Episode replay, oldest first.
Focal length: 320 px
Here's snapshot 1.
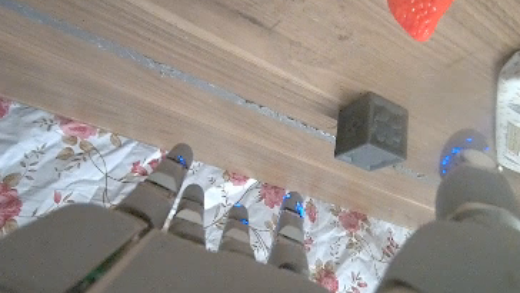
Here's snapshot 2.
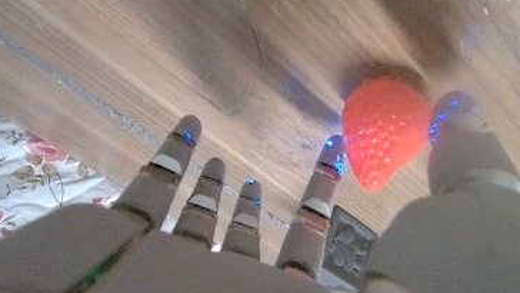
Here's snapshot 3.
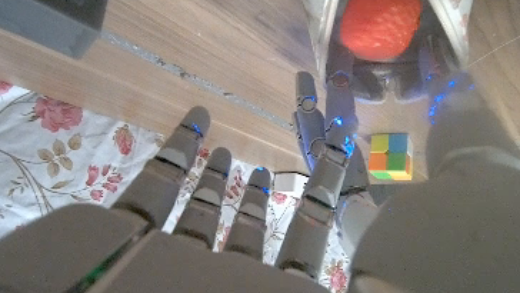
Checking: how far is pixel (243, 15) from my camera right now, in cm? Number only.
24.4

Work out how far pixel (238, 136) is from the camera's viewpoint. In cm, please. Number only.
54.1

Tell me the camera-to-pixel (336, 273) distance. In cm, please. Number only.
84.7

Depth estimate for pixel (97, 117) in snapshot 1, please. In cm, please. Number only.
50.1

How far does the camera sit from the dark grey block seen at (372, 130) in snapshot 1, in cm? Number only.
30.9

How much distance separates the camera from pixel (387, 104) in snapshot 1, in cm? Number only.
32.5

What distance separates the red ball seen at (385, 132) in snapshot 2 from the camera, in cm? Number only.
13.3

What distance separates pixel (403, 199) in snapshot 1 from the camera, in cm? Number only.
60.5

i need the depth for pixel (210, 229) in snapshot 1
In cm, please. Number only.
59.0

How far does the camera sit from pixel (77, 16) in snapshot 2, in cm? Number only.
22.0

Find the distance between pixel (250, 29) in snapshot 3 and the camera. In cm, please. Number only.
25.9

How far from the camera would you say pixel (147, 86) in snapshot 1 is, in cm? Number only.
39.0

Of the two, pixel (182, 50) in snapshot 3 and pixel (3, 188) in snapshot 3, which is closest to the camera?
pixel (182, 50) in snapshot 3

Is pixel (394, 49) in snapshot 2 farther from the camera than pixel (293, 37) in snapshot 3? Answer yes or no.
no

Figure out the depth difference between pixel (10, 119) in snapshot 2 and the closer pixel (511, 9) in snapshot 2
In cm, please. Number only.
37.0

